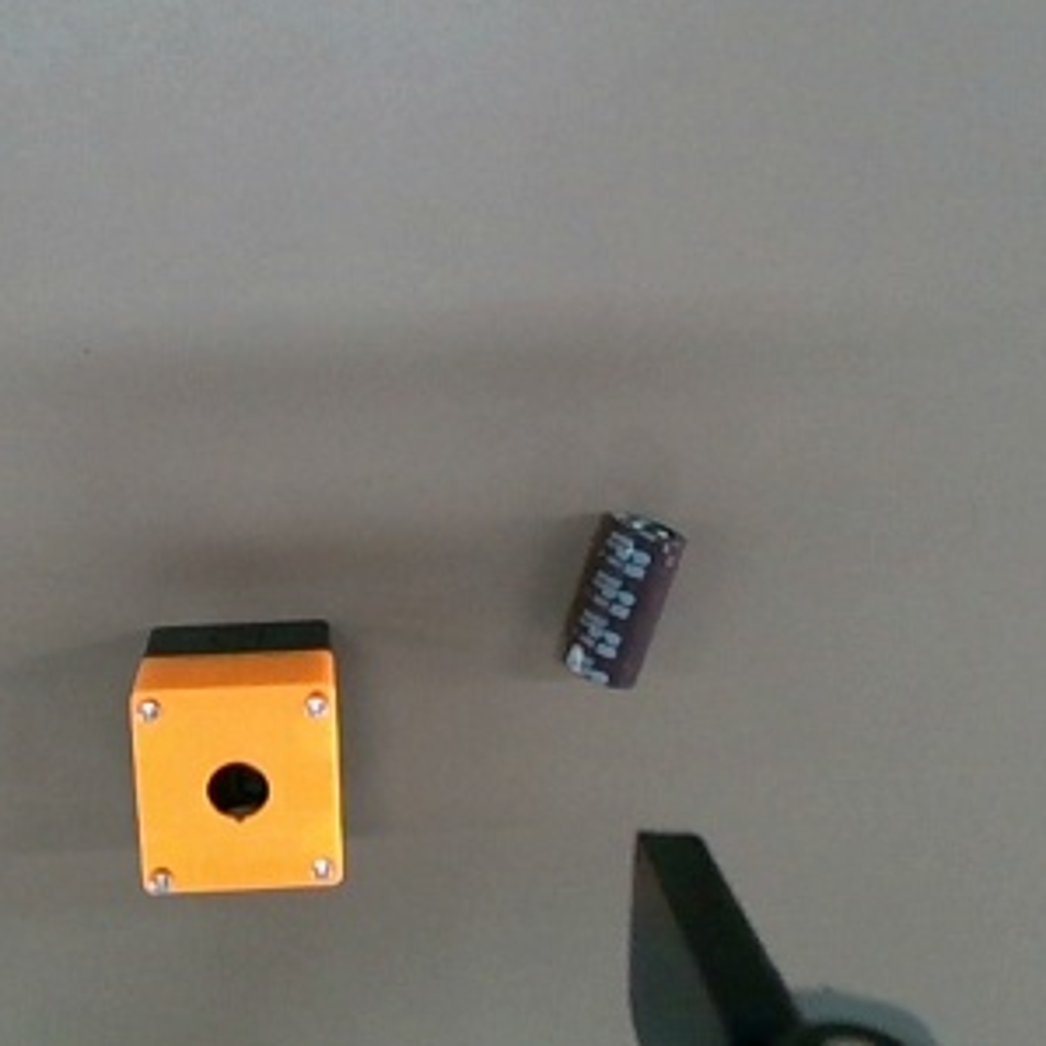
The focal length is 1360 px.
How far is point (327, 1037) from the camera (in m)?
0.575
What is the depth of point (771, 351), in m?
0.522
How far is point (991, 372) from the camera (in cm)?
52.6
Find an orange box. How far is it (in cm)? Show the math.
Location: (232, 715)
Edges: (230, 627), (243, 889)
Size in pixels = √((243 − 230)² + (889 − 627)²) = 262 px
Real size ≈ 9.5 cm
Distance from the camera = focal length × real size ÷ size in pixels = 1360 × 9.5 ÷ 262 = 49.3 cm
